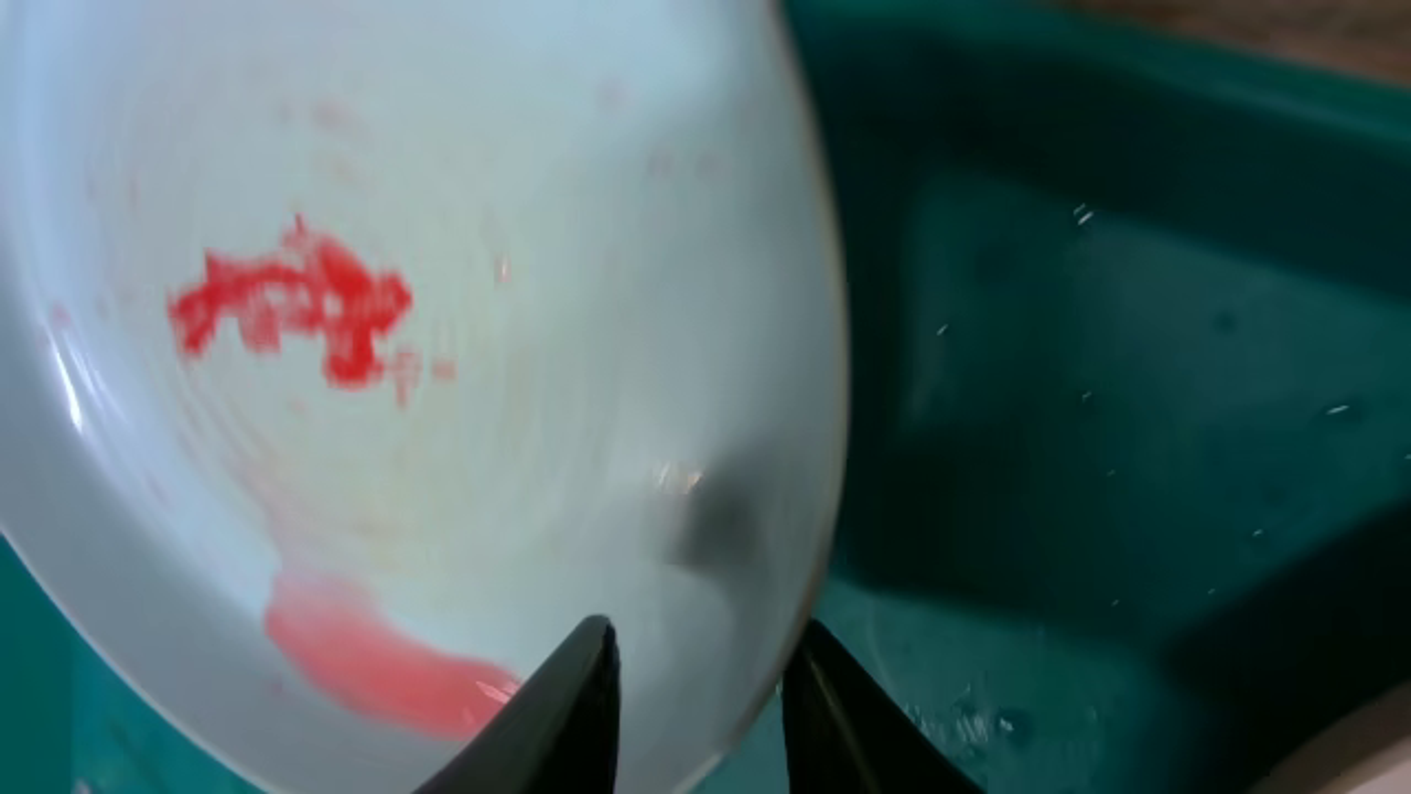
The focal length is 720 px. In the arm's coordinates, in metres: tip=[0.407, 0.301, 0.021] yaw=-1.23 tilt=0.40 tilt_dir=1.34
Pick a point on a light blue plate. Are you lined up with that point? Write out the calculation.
Light blue plate: at (444, 331)
Spot straight below the gripper: (723, 616)
Error right in the picture ≈ -0.047 m
Error up in the picture ≈ 0.040 m
Picture right, in the arm's axes = (cos(yaw), sin(yaw)) = (cos(-1.23), sin(-1.23)) = (0.334, -0.942)
Picture up, in the arm's axes = (-sin(yaw), cos(yaw)) = (0.942, 0.334)
Move = error right × picture right + error up × picture up = -0.047 × (0.334, -0.942) + 0.040 × (0.942, 0.334) = (0.022, 0.058) m
Target = tip + move = (0.407, 0.301) + (0.022, 0.058) = (0.429, 0.359) m
Distance to move = √(0.022² + 0.058²) = 0.062 m
Lined up (within 0.02 m)? 0.062 ≥ 0.02, so no
